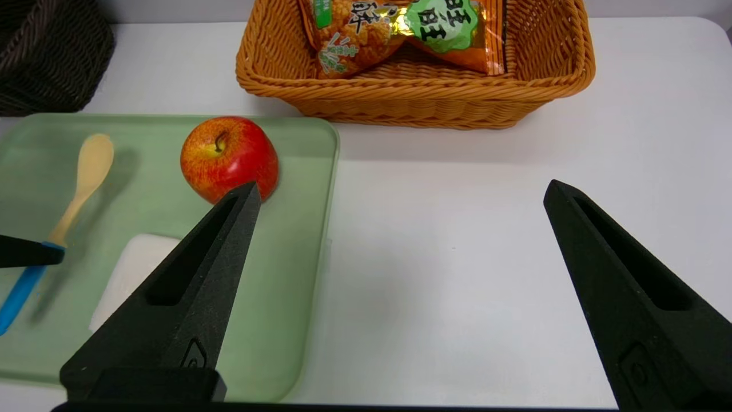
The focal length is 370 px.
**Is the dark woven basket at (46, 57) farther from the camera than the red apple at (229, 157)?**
yes

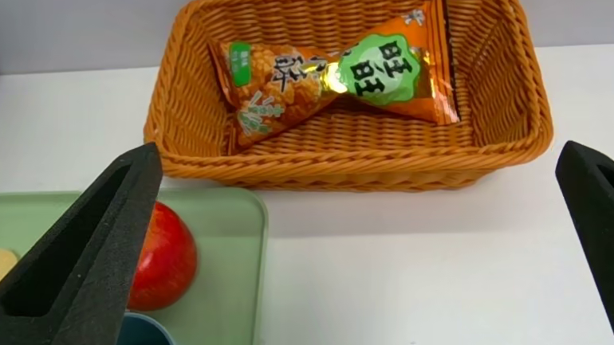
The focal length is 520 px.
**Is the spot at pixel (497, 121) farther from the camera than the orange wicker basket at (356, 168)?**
yes

